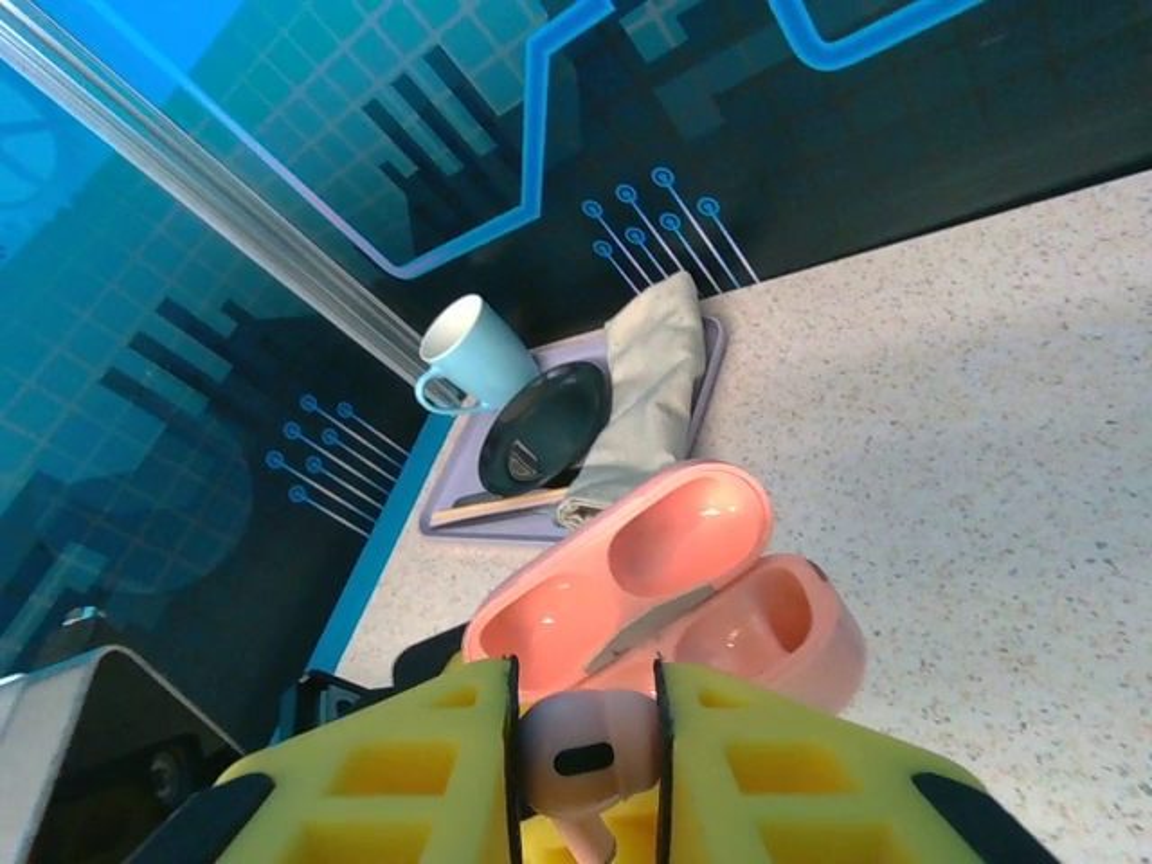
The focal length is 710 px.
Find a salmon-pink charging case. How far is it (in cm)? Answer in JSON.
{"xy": [666, 576], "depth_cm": 12.3}
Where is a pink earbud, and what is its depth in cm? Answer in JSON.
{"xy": [589, 742], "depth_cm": 8.2}
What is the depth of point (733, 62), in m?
0.458
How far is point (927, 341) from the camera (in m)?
0.456
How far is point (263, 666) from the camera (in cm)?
70.0
